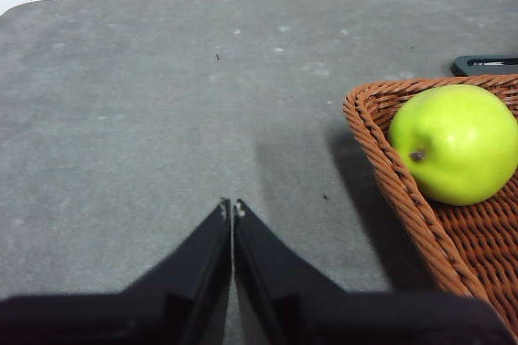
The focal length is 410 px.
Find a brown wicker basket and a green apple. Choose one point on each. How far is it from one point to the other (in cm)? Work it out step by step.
Brown wicker basket: pixel (390, 175), depth ≈ 21.7 cm
Green apple: pixel (454, 143), depth ≈ 22.8 cm
Difference across the image ≈ 4.2 cm
Depth difference = 22.8 - 21.7 = 1.1 cm
Straight-line distance = √(difference across the image² + depth difference²) = √(4.2² + 1.1²) = 4.3 cm
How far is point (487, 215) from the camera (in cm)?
25.9
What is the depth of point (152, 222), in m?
0.283
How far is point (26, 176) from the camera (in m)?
0.329
